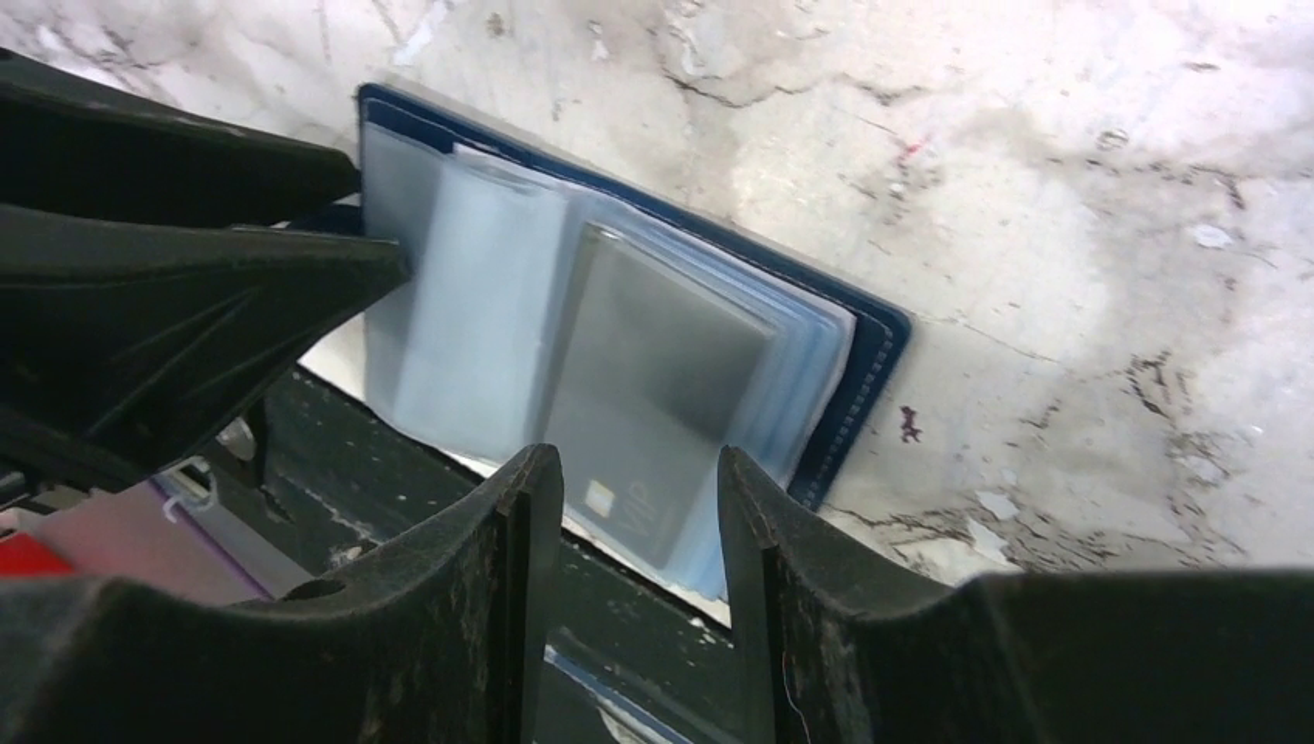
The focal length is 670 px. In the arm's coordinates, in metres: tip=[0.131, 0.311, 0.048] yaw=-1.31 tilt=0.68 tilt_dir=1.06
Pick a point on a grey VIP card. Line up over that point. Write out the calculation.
Grey VIP card: at (663, 349)
Spot straight below the gripper: (693, 413)
Error right in the picture: about -0.008 m
Error up in the picture: about 0.017 m
Picture right, in the arm's axes = (cos(yaw), sin(yaw)) = (cos(-1.31), sin(-1.31)) = (0.258, -0.966)
Picture up, in the arm's axes = (-sin(yaw), cos(yaw)) = (0.966, 0.258)
Move = error right * picture right + error up * picture up = -0.008 * (0.258, -0.966) + 0.017 * (0.966, 0.258) = (0.014, 0.012) m
New position = tip + move = (0.131, 0.311) + (0.014, 0.012) = (0.145, 0.323) m
Distance to move = sqrt(0.014^2 + 0.012^2) = 0.018 m
Lined up before moving (within 0.02 m)? 0.018 < 0.02, so yes
